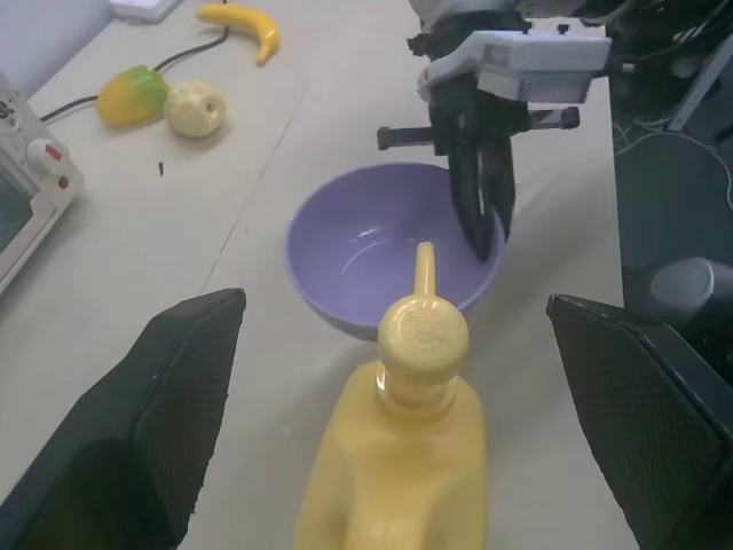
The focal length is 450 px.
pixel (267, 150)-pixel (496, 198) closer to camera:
pixel (496, 198)
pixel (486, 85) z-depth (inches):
8.9
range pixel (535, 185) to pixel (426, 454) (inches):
14.6
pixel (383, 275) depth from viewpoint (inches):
11.3
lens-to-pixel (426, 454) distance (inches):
5.9
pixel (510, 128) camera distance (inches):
10.4
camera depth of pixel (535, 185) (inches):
17.8
